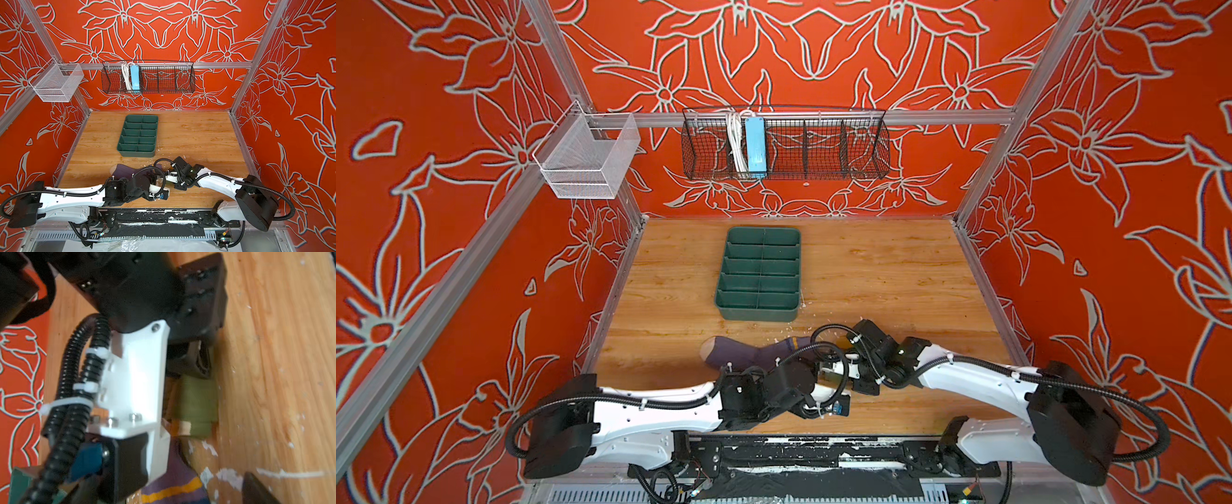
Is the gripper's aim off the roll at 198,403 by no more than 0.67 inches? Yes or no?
No
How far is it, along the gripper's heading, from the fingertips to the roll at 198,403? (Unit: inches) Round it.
3
